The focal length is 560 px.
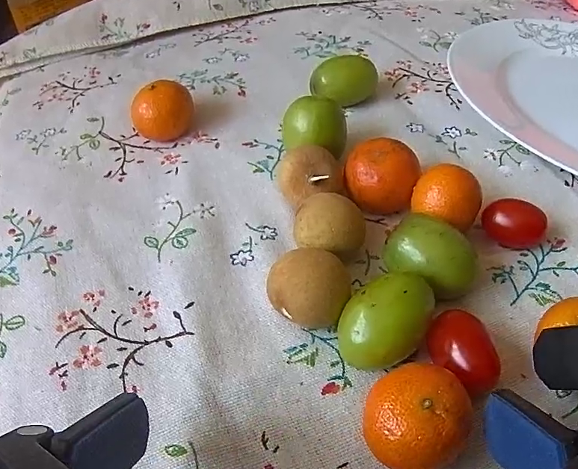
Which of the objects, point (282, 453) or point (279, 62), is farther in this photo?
point (279, 62)

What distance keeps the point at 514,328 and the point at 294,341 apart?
0.265 ft

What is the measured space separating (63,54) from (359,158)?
263 millimetres

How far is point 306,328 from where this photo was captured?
19.9cm

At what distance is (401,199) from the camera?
0.23m

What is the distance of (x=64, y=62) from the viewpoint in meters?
0.37

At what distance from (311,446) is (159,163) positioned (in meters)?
0.17

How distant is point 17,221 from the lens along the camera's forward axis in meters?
0.26

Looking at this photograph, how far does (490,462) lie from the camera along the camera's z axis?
0.517 ft

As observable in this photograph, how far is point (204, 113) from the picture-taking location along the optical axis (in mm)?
306

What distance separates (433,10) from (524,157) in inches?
7.70

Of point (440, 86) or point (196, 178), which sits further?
point (440, 86)

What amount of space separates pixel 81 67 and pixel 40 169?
113mm

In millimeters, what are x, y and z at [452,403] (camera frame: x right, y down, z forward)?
(46, 48, 148)

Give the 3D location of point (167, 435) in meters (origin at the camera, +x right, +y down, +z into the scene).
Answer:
(-0.040, 0.065, 0.172)

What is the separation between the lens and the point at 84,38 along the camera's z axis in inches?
14.86

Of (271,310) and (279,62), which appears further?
(279,62)

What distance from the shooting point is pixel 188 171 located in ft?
0.89

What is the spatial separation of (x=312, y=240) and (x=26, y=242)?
0.14 m

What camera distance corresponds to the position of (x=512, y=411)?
0.12 m

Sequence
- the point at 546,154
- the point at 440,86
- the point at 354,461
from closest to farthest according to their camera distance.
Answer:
the point at 354,461
the point at 546,154
the point at 440,86

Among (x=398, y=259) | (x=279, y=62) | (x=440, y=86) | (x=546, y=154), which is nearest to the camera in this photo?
(x=398, y=259)

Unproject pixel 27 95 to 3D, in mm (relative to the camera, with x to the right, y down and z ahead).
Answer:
(-179, -96, 344)
